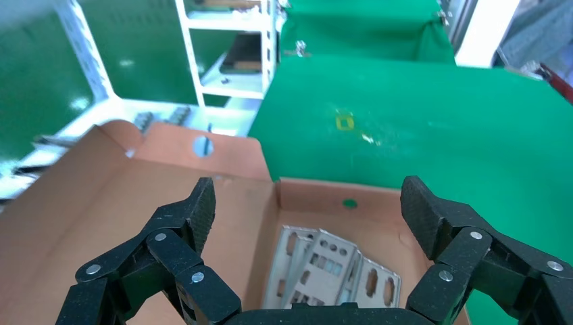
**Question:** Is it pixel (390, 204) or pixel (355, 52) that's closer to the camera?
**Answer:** Pixel (390, 204)

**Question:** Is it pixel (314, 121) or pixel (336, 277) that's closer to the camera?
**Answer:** Pixel (336, 277)

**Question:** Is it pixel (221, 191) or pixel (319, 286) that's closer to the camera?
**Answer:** Pixel (319, 286)

